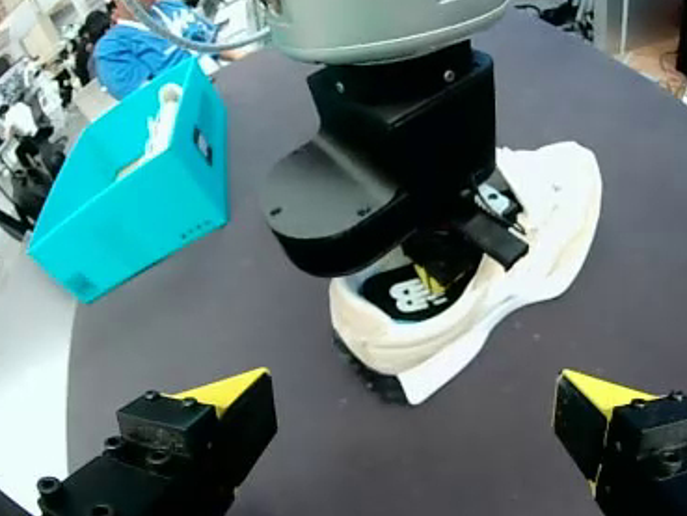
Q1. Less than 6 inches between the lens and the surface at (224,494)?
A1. yep

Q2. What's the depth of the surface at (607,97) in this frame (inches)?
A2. 16.3 inches

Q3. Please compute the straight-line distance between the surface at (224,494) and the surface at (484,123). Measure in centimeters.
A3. 16.7 centimeters

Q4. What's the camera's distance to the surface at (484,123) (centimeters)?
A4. 15.9 centimeters

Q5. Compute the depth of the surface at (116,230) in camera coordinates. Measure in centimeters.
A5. 46.7 centimeters

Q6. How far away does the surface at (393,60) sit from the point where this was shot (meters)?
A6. 0.117 meters

